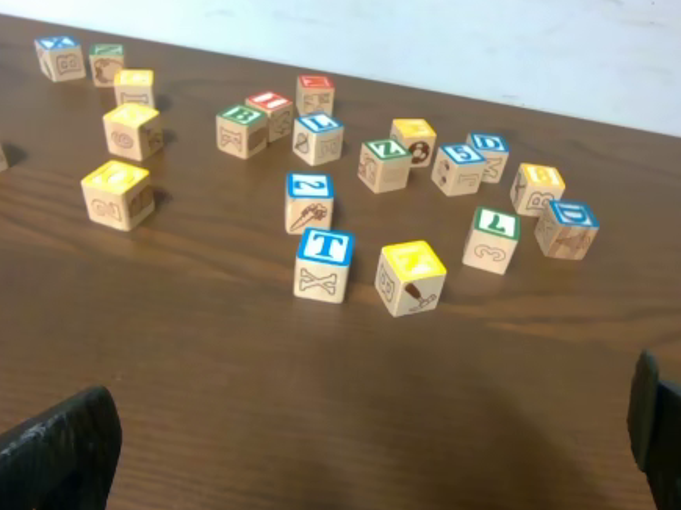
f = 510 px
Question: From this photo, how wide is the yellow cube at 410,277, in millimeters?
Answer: Approx. 42 mm.

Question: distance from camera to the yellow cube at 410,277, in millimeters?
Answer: Approx. 280 mm.

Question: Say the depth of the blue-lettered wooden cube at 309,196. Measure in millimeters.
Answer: Approx. 326 mm.

